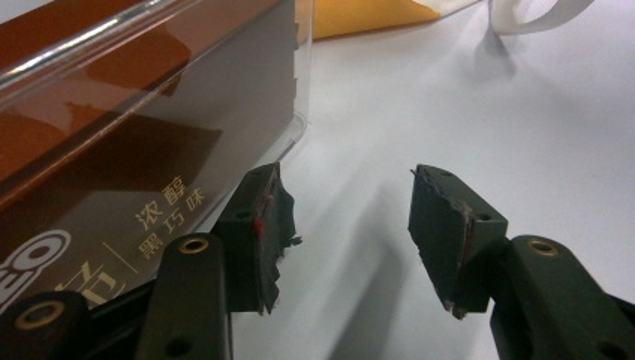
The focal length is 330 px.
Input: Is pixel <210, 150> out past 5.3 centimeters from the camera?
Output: yes
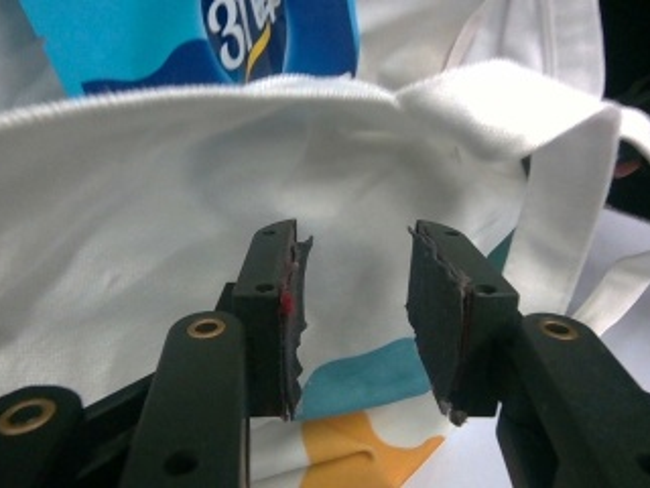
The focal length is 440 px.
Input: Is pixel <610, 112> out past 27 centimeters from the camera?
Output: no
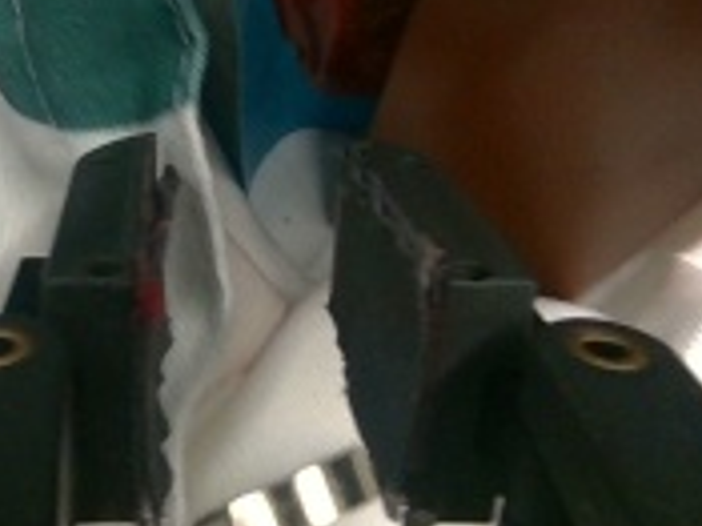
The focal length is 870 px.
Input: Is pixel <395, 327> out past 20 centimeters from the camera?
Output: no
